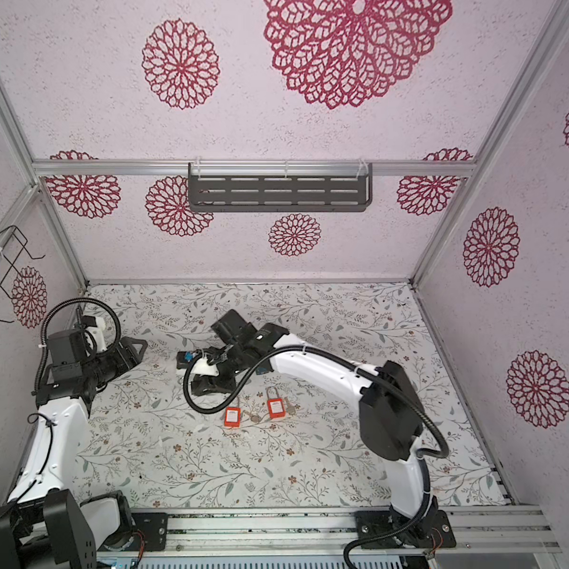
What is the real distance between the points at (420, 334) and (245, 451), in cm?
66.1
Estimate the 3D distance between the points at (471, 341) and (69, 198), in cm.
123.0
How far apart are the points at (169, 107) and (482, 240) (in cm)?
89.2
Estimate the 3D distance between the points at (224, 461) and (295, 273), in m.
0.702
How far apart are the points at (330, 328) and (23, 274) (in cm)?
89.8
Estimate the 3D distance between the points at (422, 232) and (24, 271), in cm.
119.1
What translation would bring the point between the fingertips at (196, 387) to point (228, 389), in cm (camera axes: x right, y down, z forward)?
7.9, -1.1, -7.6
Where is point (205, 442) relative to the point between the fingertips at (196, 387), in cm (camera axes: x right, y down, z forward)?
1.8, 14.8, 5.2
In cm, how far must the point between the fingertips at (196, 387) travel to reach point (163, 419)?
16.4
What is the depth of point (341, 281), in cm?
125.0
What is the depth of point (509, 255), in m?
0.876
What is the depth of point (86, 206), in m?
1.043
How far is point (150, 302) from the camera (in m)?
1.183
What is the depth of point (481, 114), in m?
0.859
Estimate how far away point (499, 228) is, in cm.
90.6
